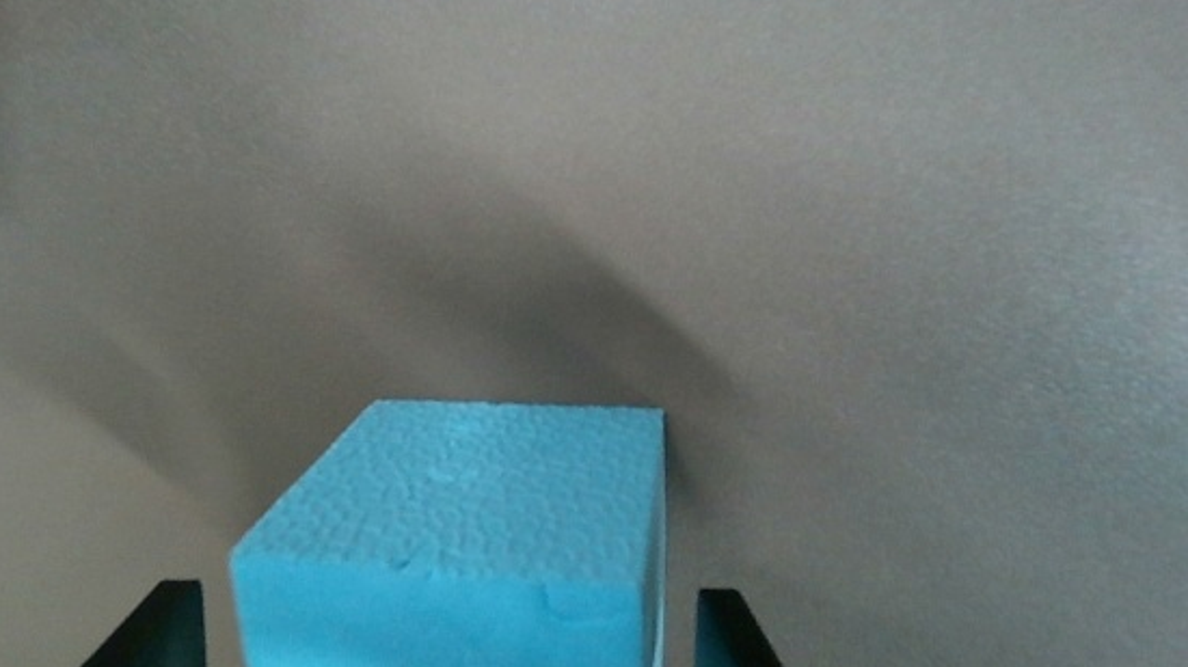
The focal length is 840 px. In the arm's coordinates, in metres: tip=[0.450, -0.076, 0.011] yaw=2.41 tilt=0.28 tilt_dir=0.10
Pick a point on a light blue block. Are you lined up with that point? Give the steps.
Light blue block: at (450, 590)
Where the gripper would land: (450, 630)
Error right in the picture ~ 0.011 m
Error up in the picture ~ 0.040 m
Picture right, in the arm's axes = (cos(yaw), sin(yaw)) = (cos(2.41), sin(2.41)) = (-0.744, 0.668)
Picture up, in the arm's axes = (-sin(yaw), cos(yaw)) = (-0.668, -0.744)
Move = error right * picture right + error up * picture up = 0.011 * (-0.744, 0.668) + 0.040 * (-0.668, -0.744) = (-0.035, -0.022) m
Target = tip + move = (0.450, -0.076) + (-0.035, -0.022) = (0.415, -0.098) m
Length of the move = sqrt((-0.035)**2 + (-0.022)**2) = 0.041 m
Lined up (within 0.02 m)? 0.041 >= 0.02, so no
